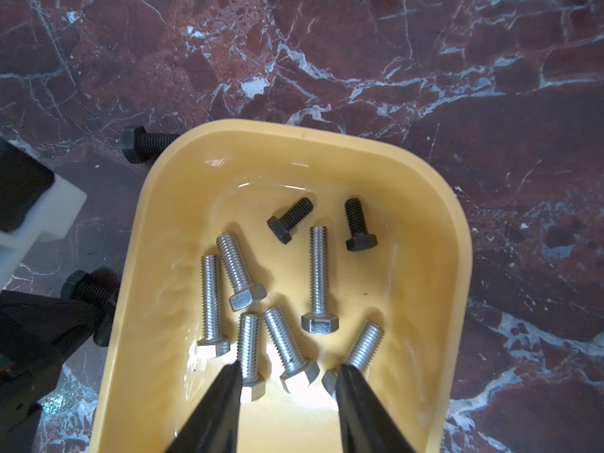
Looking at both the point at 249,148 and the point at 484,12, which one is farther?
the point at 484,12

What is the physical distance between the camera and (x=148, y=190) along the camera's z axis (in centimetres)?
13.1

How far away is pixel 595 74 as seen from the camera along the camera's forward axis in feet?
0.601

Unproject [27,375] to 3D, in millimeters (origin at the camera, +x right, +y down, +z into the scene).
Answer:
(-119, 60, 106)

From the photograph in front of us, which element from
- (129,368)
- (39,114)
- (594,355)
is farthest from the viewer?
(39,114)

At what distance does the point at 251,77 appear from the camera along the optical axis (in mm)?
199

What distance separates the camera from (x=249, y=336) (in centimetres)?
17.6

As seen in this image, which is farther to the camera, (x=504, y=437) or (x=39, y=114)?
(x=39, y=114)

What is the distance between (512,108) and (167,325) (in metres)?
0.269

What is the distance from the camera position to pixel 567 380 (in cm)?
17.9

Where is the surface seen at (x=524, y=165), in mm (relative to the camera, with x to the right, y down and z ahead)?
(149, -38, 184)

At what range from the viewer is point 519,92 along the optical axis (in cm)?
18.6

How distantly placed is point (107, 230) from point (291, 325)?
0.535ft

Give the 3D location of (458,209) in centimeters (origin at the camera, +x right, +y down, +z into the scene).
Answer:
(7.0, -0.7, 12.2)

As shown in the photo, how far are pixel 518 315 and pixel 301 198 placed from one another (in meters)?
0.162

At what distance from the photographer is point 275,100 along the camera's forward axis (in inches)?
7.76

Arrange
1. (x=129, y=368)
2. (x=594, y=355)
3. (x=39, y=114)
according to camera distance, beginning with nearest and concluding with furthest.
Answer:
(x=129, y=368) → (x=594, y=355) → (x=39, y=114)

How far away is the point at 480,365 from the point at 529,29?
0.214m

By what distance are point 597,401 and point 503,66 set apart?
21.2 centimetres

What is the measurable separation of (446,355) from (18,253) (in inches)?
7.57

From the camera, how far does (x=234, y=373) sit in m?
0.086

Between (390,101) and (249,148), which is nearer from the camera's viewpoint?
(249,148)

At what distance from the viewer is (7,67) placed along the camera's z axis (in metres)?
0.214
